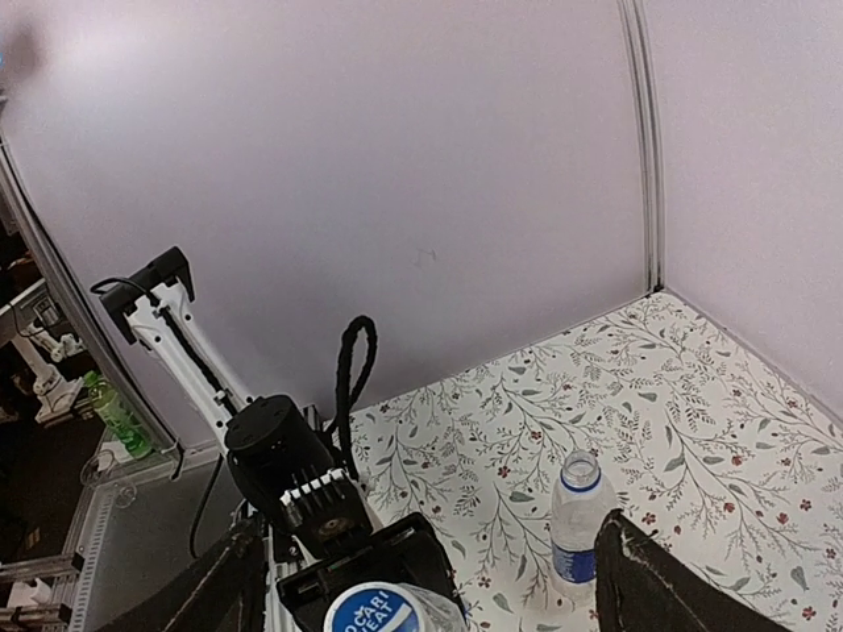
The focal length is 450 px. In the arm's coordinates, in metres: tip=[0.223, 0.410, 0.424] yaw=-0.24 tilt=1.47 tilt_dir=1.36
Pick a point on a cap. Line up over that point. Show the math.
Cap: pixel (383, 614)
Spot straight below the gripper: below the picture
Offset right in the picture ≈ -0.020 m
Offset up in the picture ≈ -0.006 m (measured in the arm's xy plane; from this camera angle, the point appears above the landing spot)
Picture right, in the arm's axes = (cos(yaw), sin(yaw)) = (cos(-0.24), sin(-0.24)) = (0.971, -0.238)
Picture up, in the arm's axes = (-sin(yaw), cos(yaw)) = (0.238, 0.971)
Move = offset right × picture right + offset up × picture up = -0.020 × (0.971, -0.238) + (-0.006) × (0.238, 0.971) = (-0.021, -0.001) m
Target = tip + move = (0.223, 0.410) + (-0.021, -0.001) = (0.202, 0.409) m
Length of the move = √((-0.021)² + (-0.001)²) = 0.021 m
Lined up before the move (within 0.02 m)? 0.021 ≥ 0.02, so no
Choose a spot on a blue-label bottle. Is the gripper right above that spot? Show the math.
Blue-label bottle: pixel (578, 523)
Spot straight below the gripper: below the picture
Offset right in the picture ≈ 0.062 m
Offset up in the picture ≈ 0.127 m
Picture right, in the arm's axes = (cos(yaw), sin(yaw)) = (cos(-0.24), sin(-0.24)) = (0.971, -0.238)
Picture up, in the arm's axes = (-sin(yaw), cos(yaw)) = (0.238, 0.971)
Move = offset right × picture right + offset up × picture up = 0.062 × (0.971, -0.238) + 0.127 × (0.238, 0.971) = (0.090, 0.109) m
Target = tip + move = (0.223, 0.410) + (0.090, 0.109) = (0.313, 0.519) m
Length of the move = √(0.090² + 0.109²) = 0.141 m
Lined up (within 0.02 m)? 0.141 ≥ 0.02, so no
